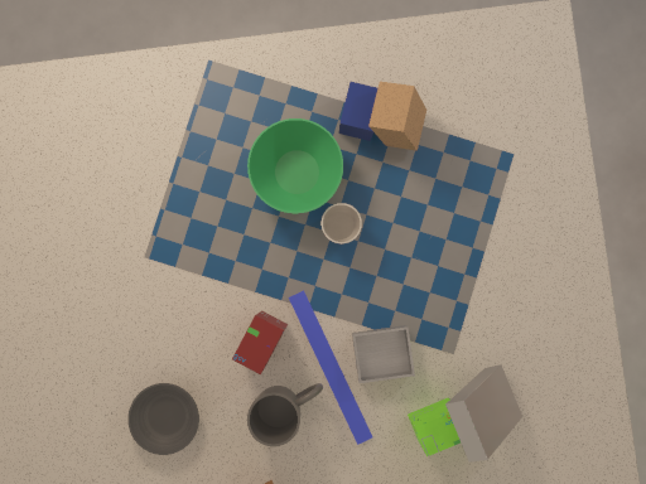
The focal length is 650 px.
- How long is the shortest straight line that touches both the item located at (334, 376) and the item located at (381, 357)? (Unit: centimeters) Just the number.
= 1.6
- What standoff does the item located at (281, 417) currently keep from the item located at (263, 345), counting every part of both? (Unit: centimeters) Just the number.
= 3.0
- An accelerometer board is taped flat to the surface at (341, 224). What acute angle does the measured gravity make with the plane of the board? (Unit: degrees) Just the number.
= 90
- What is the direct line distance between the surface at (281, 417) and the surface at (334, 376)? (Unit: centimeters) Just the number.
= 10.0
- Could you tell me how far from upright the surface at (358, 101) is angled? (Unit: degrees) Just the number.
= 90
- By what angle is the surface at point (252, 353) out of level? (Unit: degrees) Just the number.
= 0
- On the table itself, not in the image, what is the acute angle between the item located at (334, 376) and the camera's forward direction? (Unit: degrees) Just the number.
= 27
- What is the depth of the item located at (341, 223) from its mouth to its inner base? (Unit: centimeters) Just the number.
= 4.7
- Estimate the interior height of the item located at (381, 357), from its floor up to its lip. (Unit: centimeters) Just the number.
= 2.6
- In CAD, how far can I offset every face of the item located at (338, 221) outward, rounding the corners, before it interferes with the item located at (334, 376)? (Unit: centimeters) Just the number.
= 8.7
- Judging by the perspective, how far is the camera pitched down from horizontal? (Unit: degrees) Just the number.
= 87
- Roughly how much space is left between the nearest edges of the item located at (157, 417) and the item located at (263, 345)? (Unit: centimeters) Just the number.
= 9.4
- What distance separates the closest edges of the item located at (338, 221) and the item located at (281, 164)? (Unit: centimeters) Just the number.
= 0.9
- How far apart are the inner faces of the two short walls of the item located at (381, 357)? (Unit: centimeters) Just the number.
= 7.5
